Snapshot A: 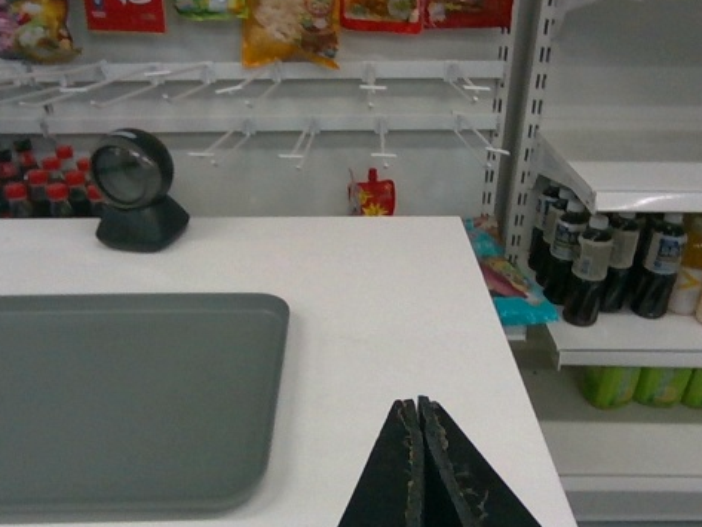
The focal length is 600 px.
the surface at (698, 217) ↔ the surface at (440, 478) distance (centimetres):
117.1
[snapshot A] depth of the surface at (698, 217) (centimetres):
107.1
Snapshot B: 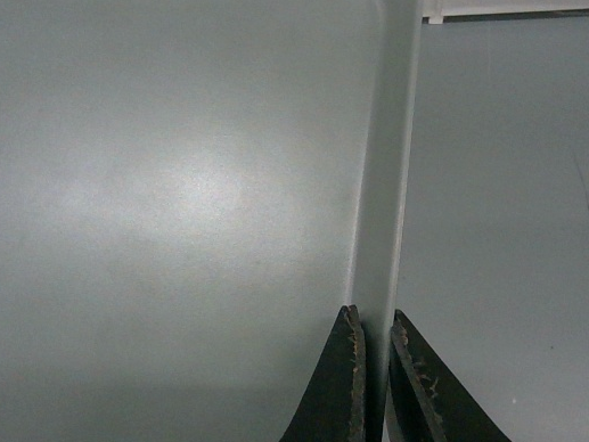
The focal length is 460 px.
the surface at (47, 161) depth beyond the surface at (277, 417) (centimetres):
2.1
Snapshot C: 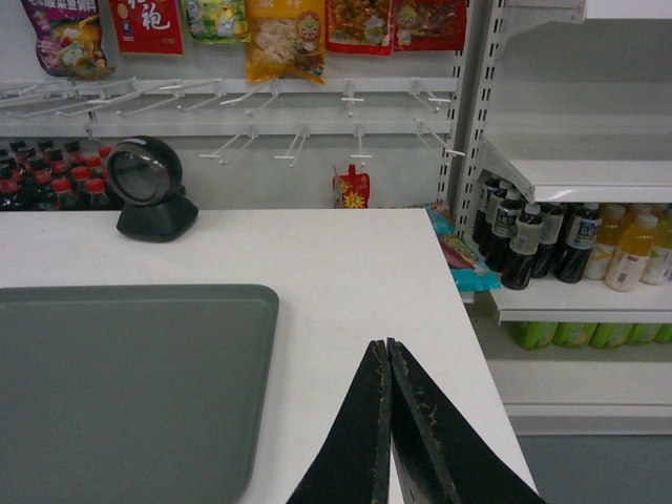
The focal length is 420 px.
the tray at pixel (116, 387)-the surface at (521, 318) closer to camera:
tray at pixel (116, 387)
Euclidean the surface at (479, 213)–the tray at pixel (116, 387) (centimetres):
99.0
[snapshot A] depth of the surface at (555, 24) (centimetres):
110.4
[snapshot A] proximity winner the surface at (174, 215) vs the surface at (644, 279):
surface at (174, 215)
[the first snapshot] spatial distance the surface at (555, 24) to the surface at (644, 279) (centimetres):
49.8
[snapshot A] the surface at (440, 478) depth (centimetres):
7.9
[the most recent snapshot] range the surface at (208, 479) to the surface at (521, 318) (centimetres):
83.4
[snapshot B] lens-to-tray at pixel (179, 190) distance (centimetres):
11.7
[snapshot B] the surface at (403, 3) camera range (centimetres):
12.0
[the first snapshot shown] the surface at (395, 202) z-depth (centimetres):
124.2
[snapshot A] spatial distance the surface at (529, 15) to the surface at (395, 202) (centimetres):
42.8
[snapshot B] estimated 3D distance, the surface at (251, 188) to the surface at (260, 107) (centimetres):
2.3
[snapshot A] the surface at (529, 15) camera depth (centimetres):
111.4
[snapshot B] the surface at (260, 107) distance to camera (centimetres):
12.2
